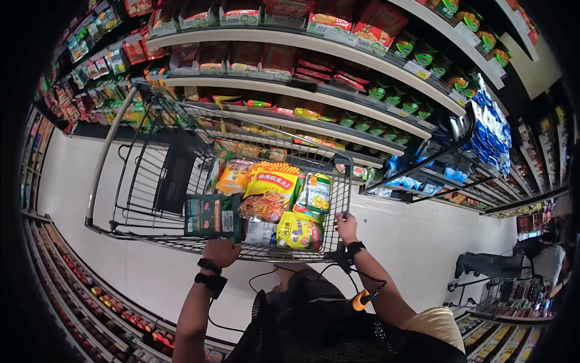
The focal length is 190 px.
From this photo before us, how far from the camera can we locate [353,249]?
481mm

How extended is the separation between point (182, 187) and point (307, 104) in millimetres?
618

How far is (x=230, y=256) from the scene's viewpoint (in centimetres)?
42.9

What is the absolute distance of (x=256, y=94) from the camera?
698 millimetres

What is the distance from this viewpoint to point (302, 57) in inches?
19.41

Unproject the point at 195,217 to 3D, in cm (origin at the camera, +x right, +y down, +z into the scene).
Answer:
(-43.3, 12.6, 65.9)

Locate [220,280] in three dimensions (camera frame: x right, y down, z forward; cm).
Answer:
(-20.5, 23.8, 39.3)

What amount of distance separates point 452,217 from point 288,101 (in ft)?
6.128

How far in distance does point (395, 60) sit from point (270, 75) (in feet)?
1.379

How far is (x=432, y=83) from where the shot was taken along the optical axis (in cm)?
44.4

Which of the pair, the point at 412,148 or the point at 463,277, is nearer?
the point at 412,148

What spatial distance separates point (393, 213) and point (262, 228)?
3.497 feet

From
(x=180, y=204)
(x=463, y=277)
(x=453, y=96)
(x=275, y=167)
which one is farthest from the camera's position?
(x=463, y=277)

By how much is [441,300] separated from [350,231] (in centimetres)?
202.6

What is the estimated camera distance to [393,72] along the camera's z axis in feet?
1.384

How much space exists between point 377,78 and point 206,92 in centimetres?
70.5

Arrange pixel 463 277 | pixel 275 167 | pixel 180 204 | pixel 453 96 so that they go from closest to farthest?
1. pixel 453 96
2. pixel 180 204
3. pixel 275 167
4. pixel 463 277

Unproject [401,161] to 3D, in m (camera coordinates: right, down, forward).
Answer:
(0.574, -0.140, 0.953)

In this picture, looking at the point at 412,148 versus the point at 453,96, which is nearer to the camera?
the point at 453,96

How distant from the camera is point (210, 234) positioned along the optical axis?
0.682 metres

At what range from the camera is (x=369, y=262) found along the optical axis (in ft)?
1.348

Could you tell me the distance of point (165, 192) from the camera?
0.538 m
